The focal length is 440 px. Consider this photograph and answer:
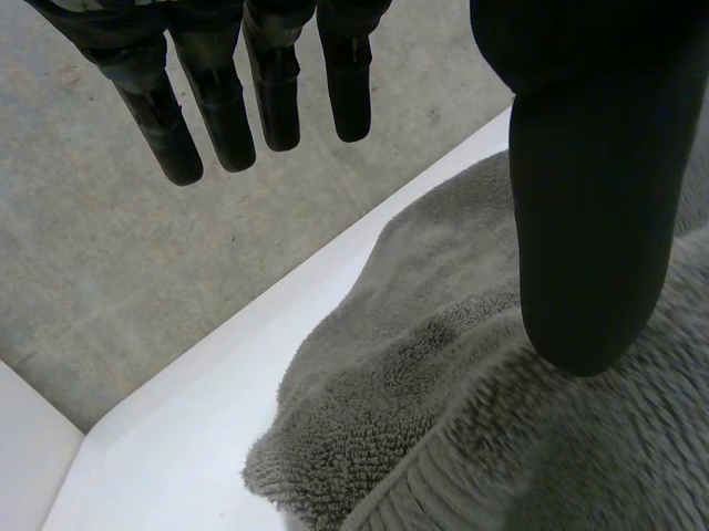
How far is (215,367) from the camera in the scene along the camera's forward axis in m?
0.55

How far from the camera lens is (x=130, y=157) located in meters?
0.63

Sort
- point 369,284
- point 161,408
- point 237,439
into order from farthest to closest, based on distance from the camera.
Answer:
1. point 161,408
2. point 369,284
3. point 237,439

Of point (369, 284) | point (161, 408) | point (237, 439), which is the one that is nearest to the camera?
point (237, 439)

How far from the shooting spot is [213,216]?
0.68m

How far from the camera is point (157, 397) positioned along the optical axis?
23.02 inches

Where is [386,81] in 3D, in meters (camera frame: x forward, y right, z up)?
(0.752, 0.053, 0.327)

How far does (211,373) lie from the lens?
1.789 ft

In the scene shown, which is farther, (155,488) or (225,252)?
(225,252)

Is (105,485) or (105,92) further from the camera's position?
(105,92)

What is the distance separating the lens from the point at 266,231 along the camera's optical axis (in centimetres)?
71.6

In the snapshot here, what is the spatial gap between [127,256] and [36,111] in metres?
0.23

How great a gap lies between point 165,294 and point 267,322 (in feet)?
0.67

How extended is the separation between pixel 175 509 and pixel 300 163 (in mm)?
531

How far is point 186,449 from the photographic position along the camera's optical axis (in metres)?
0.41

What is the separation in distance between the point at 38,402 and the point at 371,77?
0.71m

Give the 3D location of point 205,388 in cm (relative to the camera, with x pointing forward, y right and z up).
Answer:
(50.9, -17.6, -14.1)

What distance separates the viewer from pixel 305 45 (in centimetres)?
69.7

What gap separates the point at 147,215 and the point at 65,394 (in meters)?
0.30

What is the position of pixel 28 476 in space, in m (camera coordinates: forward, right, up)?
(0.497, -0.377, -0.239)

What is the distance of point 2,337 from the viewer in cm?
60.9

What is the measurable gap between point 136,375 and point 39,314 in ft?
0.53
